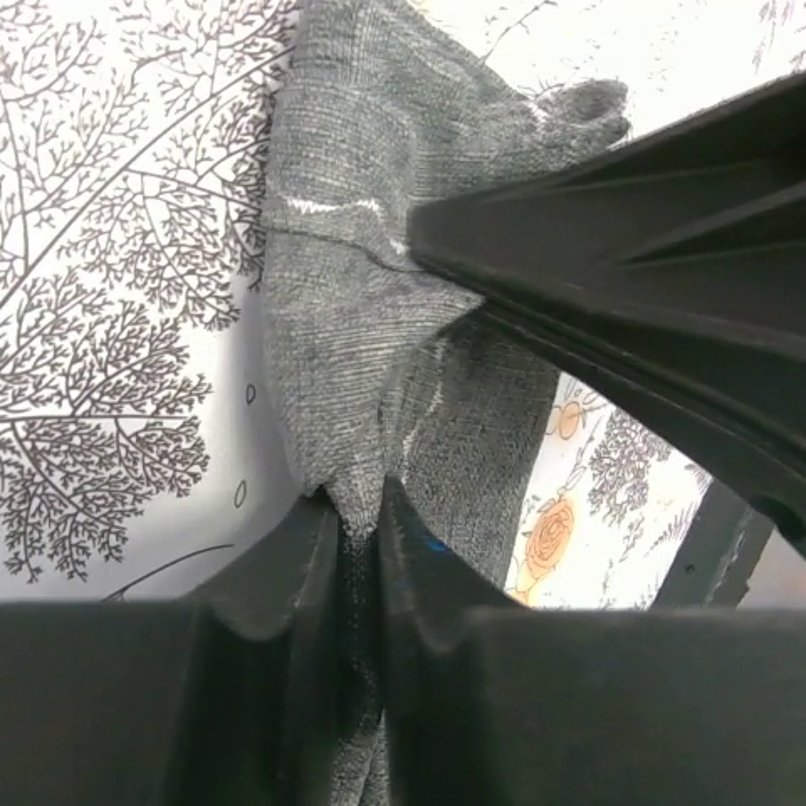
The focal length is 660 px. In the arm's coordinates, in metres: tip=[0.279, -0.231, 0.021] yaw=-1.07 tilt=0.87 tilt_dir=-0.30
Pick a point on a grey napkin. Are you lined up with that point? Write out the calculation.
Grey napkin: at (390, 382)
Spot straight below the gripper: (339, 479)
Offset right in the picture ~ -0.003 m
Offset up in the picture ~ 0.029 m
Picture right, in the arm's axes = (cos(yaw), sin(yaw)) = (cos(-1.07), sin(-1.07)) = (0.480, -0.877)
Picture up, in the arm's axes = (-sin(yaw), cos(yaw)) = (0.877, 0.480)
Move = offset right * picture right + offset up * picture up = -0.003 * (0.480, -0.877) + 0.029 * (0.877, 0.480) = (0.024, 0.017) m
Goal = tip + move = (0.279, -0.231) + (0.024, 0.017) = (0.303, -0.214) m
Length of the move = sqrt(0.024**2 + 0.017**2) = 0.029 m
Lined up (within 0.02 m)? 0.029 >= 0.02, so no
